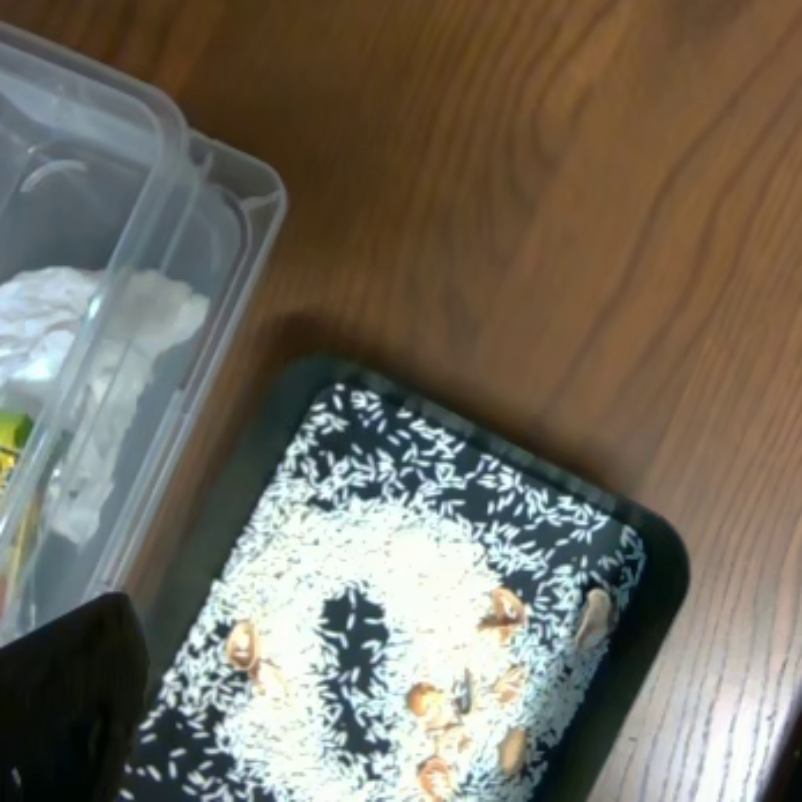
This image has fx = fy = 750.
Would lining up on the black tray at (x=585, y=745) mean heading right? -> Yes
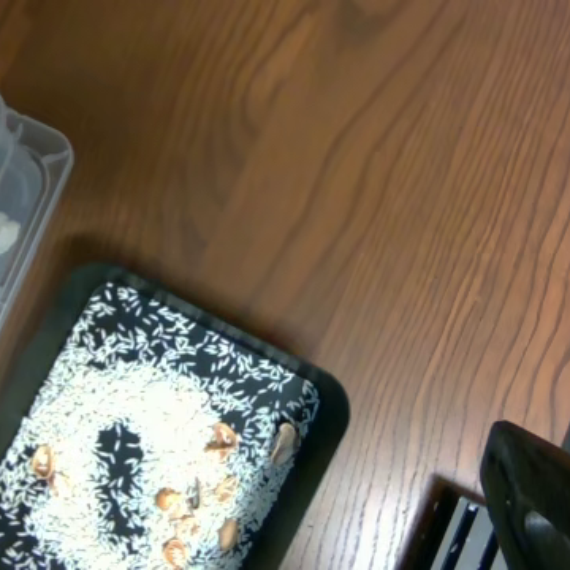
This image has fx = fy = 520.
Would lining up on the black tray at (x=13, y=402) mean heading right? -> No
